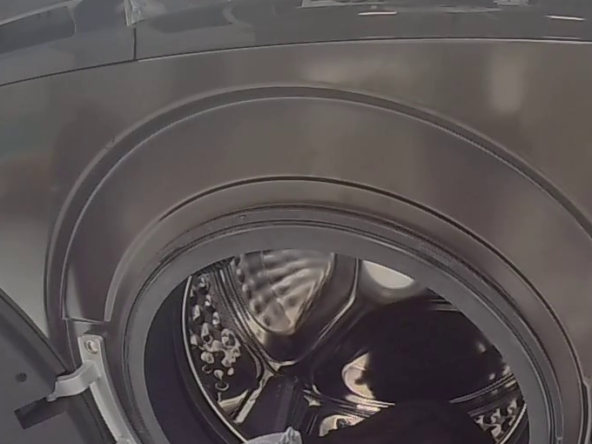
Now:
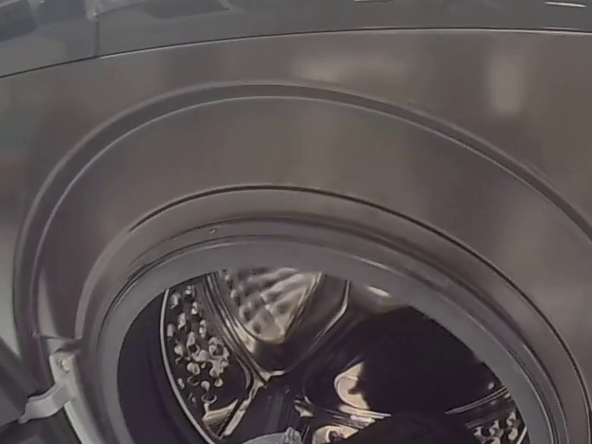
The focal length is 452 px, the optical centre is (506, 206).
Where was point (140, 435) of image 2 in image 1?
[162, 413]
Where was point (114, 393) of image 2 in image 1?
[140, 371]
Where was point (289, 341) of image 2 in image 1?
[298, 333]
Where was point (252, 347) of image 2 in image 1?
[262, 339]
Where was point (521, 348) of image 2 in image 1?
[518, 324]
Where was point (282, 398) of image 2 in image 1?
[292, 387]
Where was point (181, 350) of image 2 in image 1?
[195, 340]
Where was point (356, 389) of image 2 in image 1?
[362, 379]
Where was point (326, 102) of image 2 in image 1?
[346, 102]
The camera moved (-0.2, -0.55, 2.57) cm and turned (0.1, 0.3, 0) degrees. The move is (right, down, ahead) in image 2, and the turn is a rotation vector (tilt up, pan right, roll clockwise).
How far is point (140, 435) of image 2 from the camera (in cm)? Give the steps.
Same point in image 1: (162, 413)
Lens distortion: too large to triangulate
Depth by eye ≈ 24.8 cm
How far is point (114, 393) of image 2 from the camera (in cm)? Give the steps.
Same point in image 1: (140, 371)
Lens distortion: too large to triangulate
Depth by eye ≈ 22.5 cm
